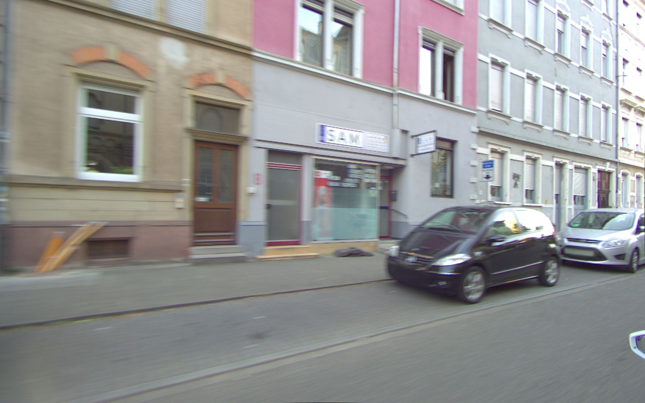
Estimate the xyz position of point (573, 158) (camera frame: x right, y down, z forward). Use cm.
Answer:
(1300, -227, 1726)

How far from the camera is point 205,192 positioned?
8.04 m

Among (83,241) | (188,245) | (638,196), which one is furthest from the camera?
(638,196)

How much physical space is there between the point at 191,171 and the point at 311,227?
346cm

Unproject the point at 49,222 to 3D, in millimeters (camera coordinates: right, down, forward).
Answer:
(-5212, 337, 6263)

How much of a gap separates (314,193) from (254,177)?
6.15ft

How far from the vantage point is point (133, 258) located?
22.8ft

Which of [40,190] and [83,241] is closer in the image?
[40,190]

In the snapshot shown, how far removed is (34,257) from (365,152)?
8.18 metres

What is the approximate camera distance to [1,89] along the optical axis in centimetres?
589

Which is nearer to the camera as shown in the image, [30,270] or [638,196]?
[30,270]

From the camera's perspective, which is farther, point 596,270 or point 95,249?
point 596,270

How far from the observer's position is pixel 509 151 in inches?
564

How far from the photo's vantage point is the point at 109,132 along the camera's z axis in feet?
36.1

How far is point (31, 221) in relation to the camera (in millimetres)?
6154

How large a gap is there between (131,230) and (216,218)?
1839mm

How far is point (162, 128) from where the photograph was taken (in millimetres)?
7302

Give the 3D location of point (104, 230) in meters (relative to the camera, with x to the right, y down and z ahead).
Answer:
(-4.45, 0.53, 6.68)

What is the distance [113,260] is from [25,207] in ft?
5.69

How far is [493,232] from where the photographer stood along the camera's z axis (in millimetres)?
6573

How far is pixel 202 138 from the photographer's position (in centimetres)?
781

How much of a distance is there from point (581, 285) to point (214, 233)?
26.3 ft

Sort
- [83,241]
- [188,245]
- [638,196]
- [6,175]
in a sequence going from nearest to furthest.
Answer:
1. [6,175]
2. [83,241]
3. [188,245]
4. [638,196]
